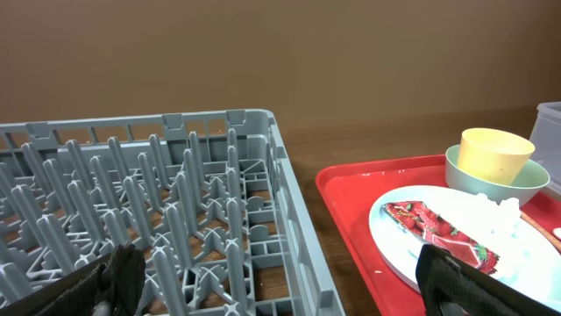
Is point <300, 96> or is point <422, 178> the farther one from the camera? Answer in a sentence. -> The more distant is point <300, 96>.
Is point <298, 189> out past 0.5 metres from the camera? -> No
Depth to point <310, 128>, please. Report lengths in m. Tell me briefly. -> Approximately 0.625 metres.
